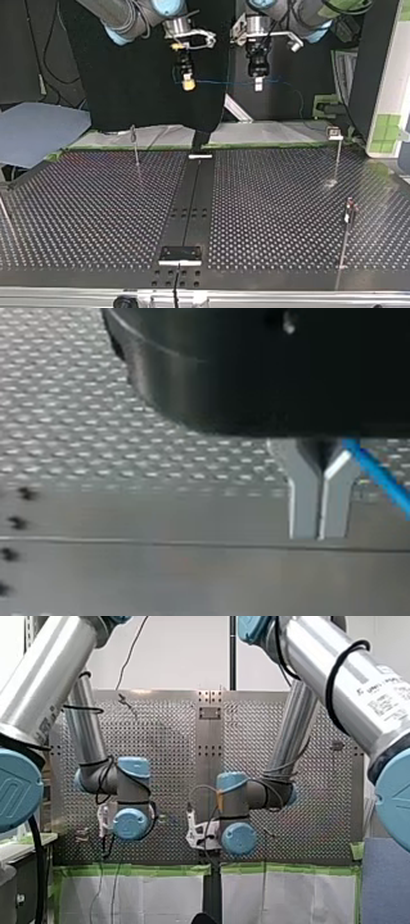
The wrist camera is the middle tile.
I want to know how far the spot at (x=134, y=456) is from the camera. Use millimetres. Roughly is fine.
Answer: 604 mm.
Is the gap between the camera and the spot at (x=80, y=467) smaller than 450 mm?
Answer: Nope.
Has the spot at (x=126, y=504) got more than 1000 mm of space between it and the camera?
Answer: Nope.
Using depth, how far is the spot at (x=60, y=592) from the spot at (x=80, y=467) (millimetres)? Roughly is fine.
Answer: 123 mm.
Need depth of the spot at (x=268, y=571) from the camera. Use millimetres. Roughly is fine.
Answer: 517 mm.
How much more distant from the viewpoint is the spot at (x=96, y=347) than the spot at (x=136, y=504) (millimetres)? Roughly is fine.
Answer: 140 mm.
